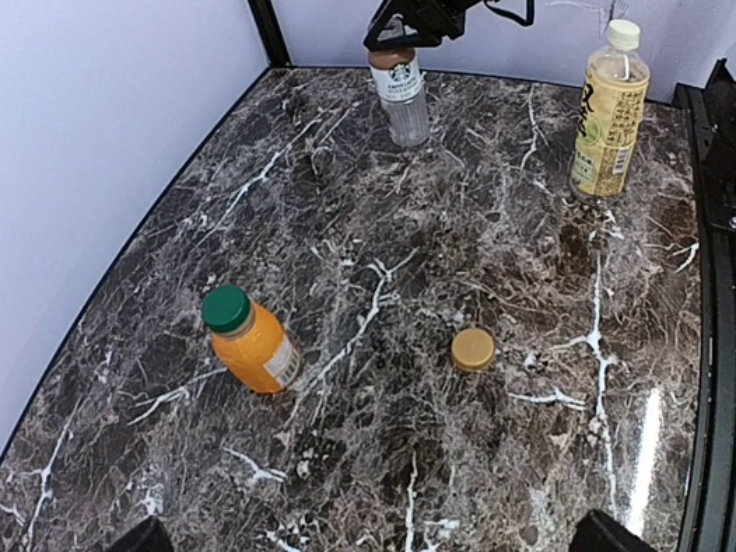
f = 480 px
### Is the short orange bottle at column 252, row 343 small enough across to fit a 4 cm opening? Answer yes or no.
no

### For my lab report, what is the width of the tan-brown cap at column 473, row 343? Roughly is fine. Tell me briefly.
4 cm, roughly.

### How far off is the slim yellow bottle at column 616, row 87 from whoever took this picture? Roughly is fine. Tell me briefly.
Approximately 37 cm.

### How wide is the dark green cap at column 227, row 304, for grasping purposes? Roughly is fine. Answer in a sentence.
I'd estimate 4 cm.

